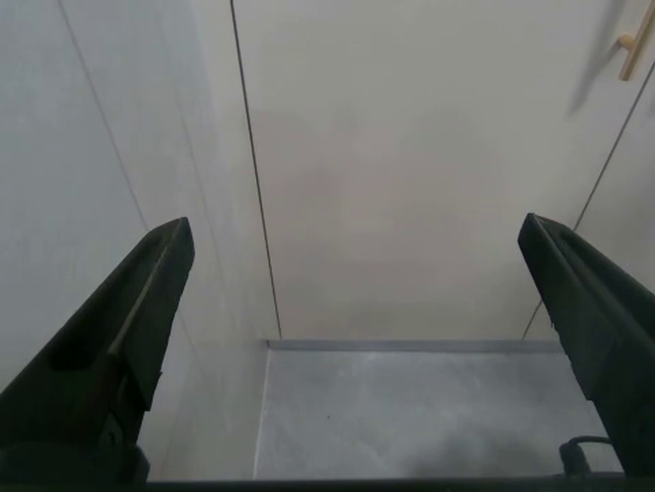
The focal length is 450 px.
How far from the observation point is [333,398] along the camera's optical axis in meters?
0.76

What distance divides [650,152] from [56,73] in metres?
0.56

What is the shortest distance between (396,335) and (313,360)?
0.17 m

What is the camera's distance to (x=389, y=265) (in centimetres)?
60.7

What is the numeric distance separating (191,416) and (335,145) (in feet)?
0.98

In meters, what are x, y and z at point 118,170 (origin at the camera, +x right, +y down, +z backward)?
(-0.115, -0.041, -0.241)

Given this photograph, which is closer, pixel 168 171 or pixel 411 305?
pixel 168 171

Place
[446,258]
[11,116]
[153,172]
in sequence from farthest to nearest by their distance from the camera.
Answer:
1. [446,258]
2. [153,172]
3. [11,116]

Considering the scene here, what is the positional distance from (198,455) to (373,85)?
0.38 m

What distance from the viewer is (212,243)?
42.9 cm

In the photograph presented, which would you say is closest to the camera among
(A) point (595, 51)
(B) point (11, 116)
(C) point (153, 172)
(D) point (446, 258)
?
(B) point (11, 116)

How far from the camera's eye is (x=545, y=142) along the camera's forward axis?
1.574ft

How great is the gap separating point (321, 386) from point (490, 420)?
29.1cm

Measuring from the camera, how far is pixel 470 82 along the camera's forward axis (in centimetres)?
43.3

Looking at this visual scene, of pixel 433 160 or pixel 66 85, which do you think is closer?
pixel 66 85

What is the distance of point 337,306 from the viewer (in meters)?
0.67

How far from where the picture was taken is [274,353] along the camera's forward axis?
2.660ft

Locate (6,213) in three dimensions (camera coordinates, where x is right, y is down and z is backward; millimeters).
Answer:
(-117, -12, -159)

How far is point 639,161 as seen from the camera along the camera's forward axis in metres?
0.50

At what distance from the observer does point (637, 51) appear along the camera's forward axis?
397 millimetres

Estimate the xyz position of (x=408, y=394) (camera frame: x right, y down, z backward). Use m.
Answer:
(0.141, 0.259, -0.771)

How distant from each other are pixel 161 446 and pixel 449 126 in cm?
39.3

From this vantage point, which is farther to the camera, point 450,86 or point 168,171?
point 450,86
